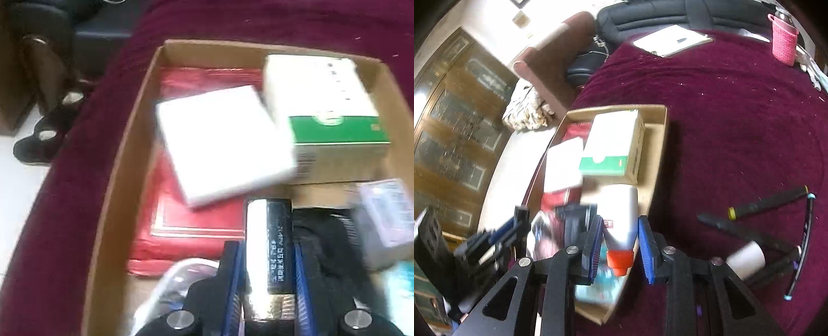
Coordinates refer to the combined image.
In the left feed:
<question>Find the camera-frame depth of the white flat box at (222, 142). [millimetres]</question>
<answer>Looks like 211 millimetres.</answer>
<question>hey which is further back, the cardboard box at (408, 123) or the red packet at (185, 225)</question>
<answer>The cardboard box, it's more distant.</answer>
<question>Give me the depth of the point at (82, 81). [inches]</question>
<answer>Estimated at 48.0 inches.</answer>
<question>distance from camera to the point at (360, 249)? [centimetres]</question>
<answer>The point at (360, 249) sits about 17.5 centimetres away.</answer>
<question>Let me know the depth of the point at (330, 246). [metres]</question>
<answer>About 0.168 metres from the camera.</answer>
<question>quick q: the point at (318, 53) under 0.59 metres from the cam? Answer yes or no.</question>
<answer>yes</answer>
